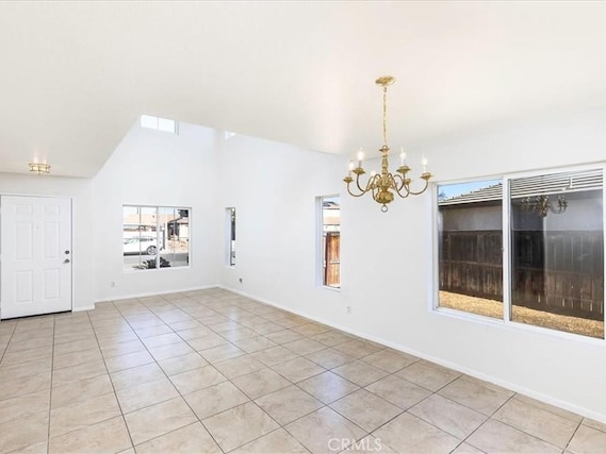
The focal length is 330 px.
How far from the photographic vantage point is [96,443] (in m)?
2.28

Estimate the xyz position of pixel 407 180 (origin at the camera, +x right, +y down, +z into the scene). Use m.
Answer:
(0.76, -0.34, 2.40)

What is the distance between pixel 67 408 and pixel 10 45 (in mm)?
2695

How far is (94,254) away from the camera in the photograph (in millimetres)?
6260

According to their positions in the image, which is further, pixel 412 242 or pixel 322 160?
pixel 322 160

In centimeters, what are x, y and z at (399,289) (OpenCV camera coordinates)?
(118, 77, 401)

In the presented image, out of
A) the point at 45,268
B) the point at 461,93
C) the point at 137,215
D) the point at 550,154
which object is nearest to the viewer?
the point at 461,93

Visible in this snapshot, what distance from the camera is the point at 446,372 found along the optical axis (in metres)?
3.42

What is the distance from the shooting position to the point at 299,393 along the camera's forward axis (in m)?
2.97

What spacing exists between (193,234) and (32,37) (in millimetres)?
6317

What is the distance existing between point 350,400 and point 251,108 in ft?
8.50

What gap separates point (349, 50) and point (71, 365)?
4118 mm

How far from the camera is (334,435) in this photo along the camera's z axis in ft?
7.86

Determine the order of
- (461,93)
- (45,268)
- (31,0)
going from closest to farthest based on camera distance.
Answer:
(31,0), (461,93), (45,268)

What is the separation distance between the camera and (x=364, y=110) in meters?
2.60

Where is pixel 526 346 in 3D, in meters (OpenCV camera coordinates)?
(2.03, 1.08, 3.00)

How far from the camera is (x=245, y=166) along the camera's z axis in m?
6.97

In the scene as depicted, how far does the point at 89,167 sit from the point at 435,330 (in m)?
5.26

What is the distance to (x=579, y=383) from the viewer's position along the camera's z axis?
269cm

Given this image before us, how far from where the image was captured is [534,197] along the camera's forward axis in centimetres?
311

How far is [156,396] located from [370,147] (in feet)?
10.9

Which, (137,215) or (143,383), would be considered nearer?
(143,383)

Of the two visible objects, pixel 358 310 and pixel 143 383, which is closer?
pixel 143 383
